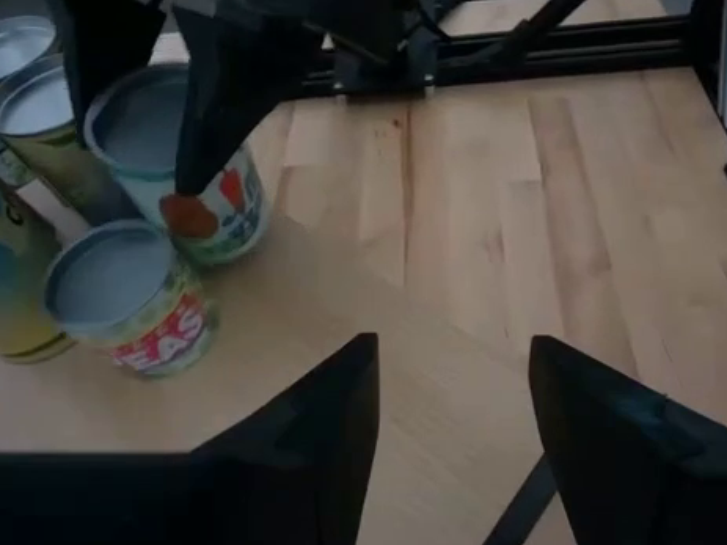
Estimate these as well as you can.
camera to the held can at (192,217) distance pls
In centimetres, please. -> I'd say 24.8 cm.
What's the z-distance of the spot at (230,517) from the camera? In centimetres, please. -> That's 3.9 cm.
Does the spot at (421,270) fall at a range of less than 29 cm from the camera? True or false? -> false
